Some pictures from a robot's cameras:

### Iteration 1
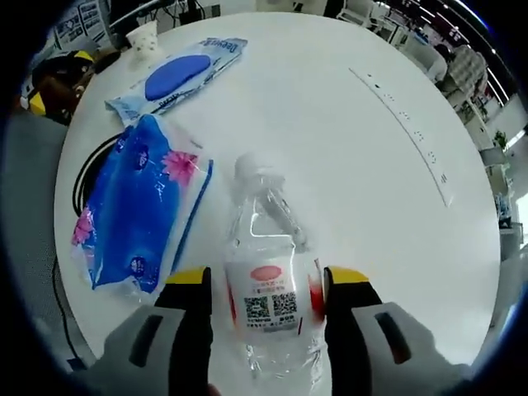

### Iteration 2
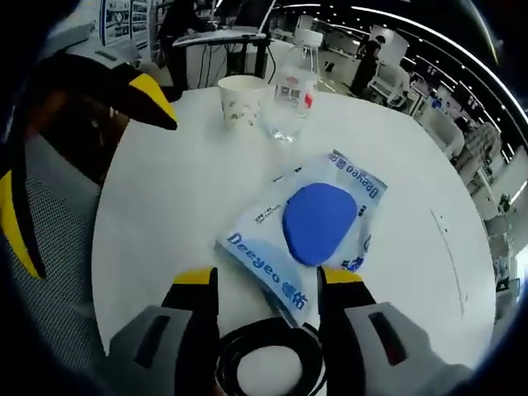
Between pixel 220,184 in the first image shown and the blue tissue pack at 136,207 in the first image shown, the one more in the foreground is the blue tissue pack at 136,207 in the first image shown.
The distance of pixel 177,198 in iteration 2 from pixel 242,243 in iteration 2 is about 3.7 inches.
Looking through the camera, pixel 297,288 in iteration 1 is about 2.9 inches away.
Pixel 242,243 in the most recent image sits 5.6 inches from the camera.
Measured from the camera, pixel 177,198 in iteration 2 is 6.9 inches away.
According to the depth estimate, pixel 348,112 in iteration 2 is 15.3 inches from the camera.
